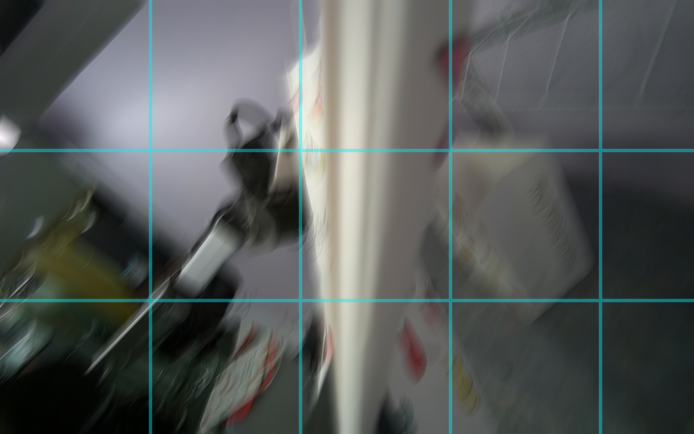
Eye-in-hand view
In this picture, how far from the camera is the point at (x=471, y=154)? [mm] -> 510 mm
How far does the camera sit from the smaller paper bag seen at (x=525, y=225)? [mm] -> 384 mm
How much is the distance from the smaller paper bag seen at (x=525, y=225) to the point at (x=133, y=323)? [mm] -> 1094 mm
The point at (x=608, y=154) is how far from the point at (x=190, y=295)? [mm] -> 889 mm
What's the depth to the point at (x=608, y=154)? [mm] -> 514 mm
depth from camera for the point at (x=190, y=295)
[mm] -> 461 mm
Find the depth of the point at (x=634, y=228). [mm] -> 447 mm
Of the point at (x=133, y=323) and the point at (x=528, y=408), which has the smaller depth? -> The point at (x=528, y=408)
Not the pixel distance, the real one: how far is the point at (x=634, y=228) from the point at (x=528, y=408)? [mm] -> 364 mm
